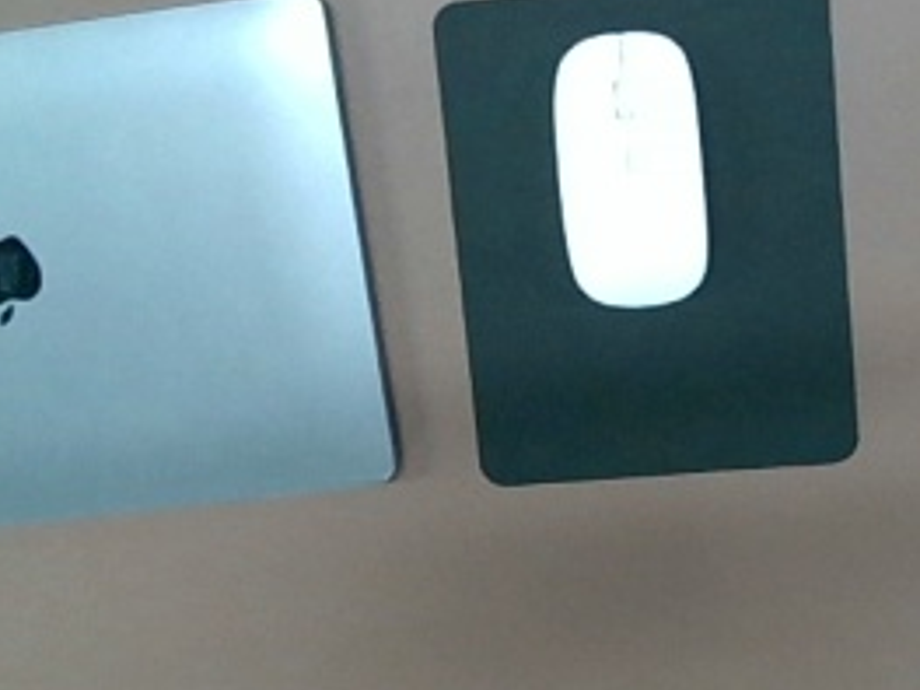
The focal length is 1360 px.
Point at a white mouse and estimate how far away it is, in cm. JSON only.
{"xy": [631, 169], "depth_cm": 56.6}
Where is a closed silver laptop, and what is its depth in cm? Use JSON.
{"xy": [19, 267], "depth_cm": 57.6}
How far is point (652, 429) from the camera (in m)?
0.584
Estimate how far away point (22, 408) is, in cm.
58.6
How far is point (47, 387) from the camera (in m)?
0.584
